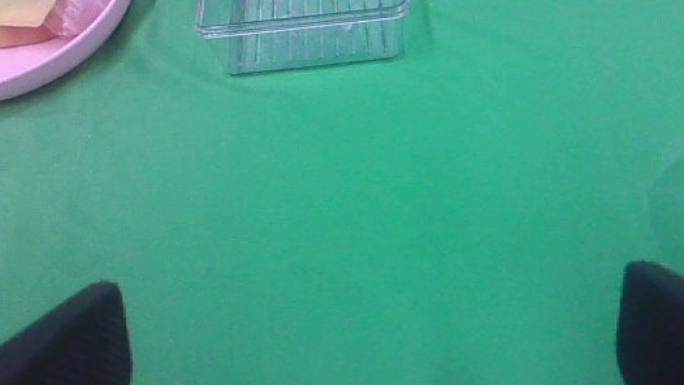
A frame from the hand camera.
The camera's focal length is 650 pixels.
Question: you're the gripper. is the plate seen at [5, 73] less than 260mm from your fingertips? Write 1 for yes and 0 for no.
Answer: 0

